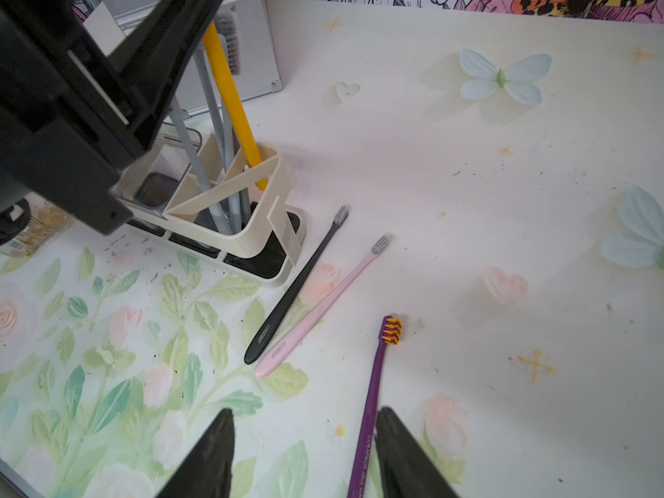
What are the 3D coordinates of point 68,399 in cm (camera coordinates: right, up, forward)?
(-28.0, -14.8, 26.3)

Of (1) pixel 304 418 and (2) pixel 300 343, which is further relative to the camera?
(2) pixel 300 343

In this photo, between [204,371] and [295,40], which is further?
[295,40]

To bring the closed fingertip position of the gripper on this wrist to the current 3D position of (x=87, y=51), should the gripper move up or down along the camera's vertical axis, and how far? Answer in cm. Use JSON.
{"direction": "up", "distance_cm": 11.6}

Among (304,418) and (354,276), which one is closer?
(304,418)

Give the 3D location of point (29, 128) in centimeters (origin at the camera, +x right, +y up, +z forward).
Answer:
(-8.3, 3.1, 6.9)

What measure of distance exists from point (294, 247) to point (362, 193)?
0.104m

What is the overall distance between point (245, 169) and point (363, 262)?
146 millimetres

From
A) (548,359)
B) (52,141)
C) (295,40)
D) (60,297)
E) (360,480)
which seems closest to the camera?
(52,141)

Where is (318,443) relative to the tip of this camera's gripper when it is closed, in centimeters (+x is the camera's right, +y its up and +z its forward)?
(-0.3, -10.5, 14.5)

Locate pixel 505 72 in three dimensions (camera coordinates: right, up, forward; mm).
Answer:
(216, 208, 386)

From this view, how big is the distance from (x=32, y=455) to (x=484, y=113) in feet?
1.993

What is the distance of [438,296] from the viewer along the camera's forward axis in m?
0.282

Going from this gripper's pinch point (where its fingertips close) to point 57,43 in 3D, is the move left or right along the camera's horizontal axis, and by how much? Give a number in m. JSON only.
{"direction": "left", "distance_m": 0.075}

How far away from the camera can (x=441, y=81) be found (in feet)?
1.277

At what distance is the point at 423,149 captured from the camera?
13.78 inches

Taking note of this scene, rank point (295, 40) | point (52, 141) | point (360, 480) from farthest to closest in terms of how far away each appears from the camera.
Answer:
point (295, 40), point (360, 480), point (52, 141)

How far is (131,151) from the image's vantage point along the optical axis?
0.108 metres

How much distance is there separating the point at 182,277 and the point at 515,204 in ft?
1.215

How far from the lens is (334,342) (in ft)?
0.885

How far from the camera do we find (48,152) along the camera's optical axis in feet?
0.245

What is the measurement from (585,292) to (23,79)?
380mm

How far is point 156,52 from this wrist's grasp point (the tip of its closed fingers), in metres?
0.154

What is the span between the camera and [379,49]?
16.68 inches

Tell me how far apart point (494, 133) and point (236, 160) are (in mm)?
300

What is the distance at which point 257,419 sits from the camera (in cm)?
24.8

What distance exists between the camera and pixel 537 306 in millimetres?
274
